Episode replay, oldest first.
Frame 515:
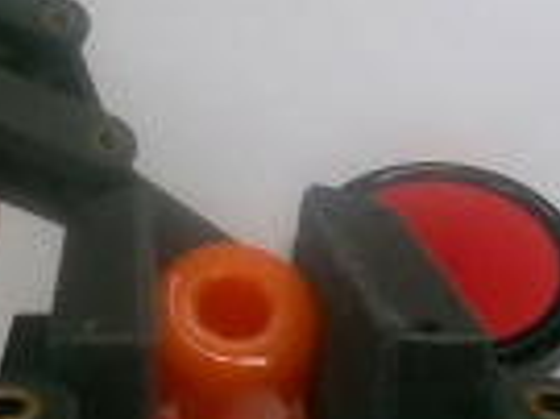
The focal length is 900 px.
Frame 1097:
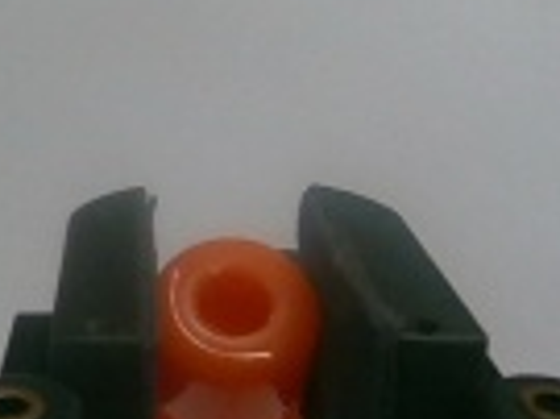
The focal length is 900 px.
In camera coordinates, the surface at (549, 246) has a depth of two hundred fifty-one millimetres.
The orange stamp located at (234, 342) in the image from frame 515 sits eighty-seven millimetres from the camera.
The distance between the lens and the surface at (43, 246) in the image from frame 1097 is two hundred fifty-four millimetres.
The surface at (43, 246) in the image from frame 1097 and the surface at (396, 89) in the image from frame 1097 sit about one hundred twenty-seven millimetres from each other.
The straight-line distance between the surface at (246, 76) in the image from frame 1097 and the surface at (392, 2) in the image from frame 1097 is sixty-nine millimetres.
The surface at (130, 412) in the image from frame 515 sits seventy-one millimetres from the camera.
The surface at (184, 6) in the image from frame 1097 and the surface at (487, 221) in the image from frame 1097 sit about one hundred fifty-three millimetres from each other.
